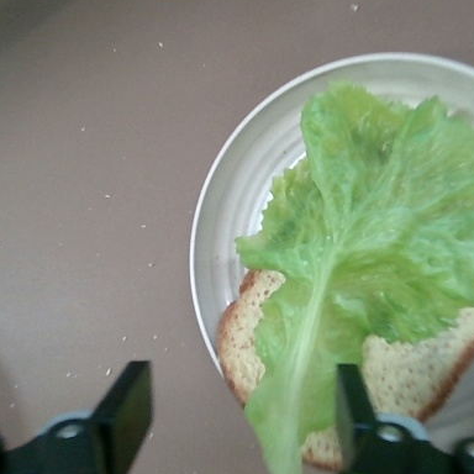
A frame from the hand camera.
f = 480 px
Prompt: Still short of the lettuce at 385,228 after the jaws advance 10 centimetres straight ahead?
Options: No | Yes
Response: No

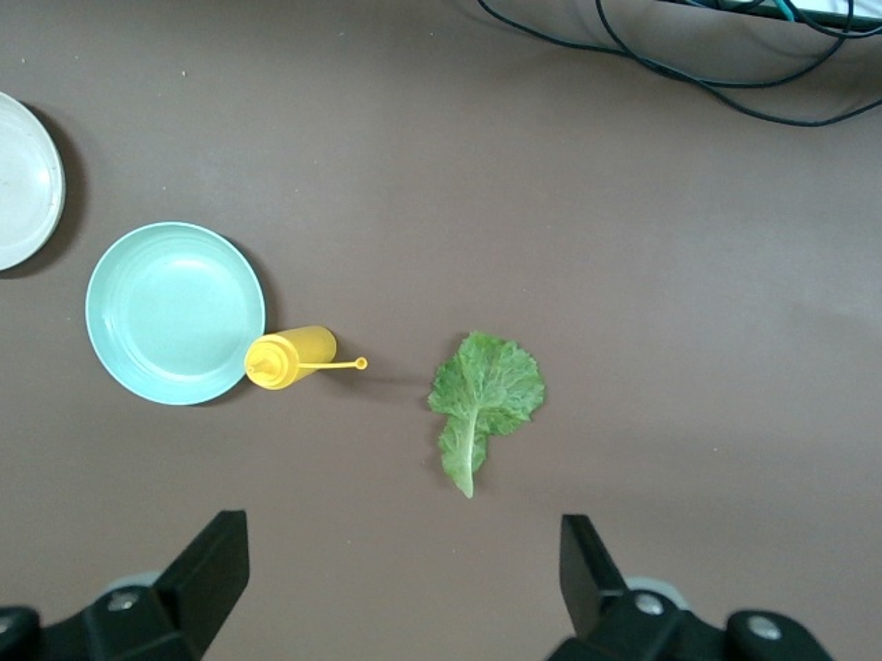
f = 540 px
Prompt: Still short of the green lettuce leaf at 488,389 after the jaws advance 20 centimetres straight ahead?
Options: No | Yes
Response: Yes

